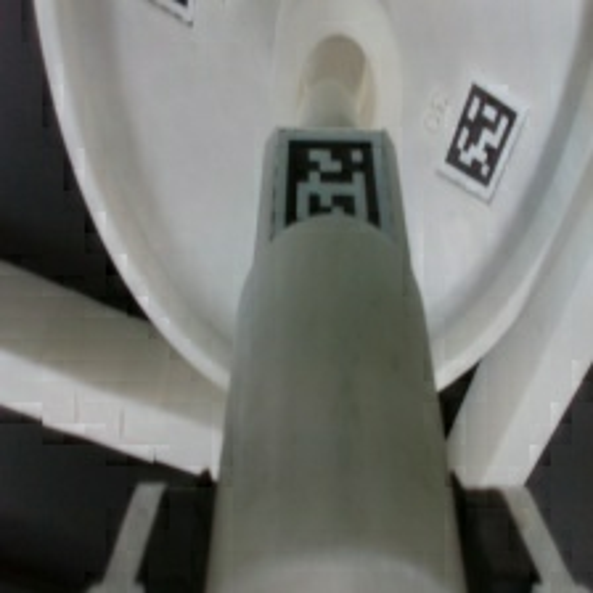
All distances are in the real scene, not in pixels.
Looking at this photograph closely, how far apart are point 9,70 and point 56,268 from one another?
0.05 meters

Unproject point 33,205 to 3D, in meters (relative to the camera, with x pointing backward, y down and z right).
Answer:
(-0.183, -0.021, -0.116)

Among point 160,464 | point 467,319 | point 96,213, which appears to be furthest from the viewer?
point 160,464

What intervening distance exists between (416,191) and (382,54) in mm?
48

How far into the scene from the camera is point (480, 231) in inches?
7.06

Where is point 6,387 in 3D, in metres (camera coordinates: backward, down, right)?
(-0.178, 0.023, -0.125)

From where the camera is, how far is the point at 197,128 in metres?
0.17

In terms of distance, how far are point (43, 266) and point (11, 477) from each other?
0.328ft

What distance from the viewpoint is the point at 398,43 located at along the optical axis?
0.15 meters

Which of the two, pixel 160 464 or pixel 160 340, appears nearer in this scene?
pixel 160 340

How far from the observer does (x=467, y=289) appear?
0.618 feet

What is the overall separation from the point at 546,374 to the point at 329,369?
0.14 m

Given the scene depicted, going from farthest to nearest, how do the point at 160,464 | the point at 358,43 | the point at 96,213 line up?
the point at 160,464 → the point at 96,213 → the point at 358,43

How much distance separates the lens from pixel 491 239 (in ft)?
0.59

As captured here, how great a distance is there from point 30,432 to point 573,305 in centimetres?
26.7

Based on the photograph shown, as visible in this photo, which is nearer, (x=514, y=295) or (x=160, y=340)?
(x=514, y=295)

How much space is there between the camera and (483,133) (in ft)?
0.54

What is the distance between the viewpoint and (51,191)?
180 mm

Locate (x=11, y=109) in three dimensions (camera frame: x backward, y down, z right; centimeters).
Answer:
(-16.8, -4.1, -11.6)

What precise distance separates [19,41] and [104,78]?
3.2 centimetres

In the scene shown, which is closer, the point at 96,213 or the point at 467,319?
the point at 96,213

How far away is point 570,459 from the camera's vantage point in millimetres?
230

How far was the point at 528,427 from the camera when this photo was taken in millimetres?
179
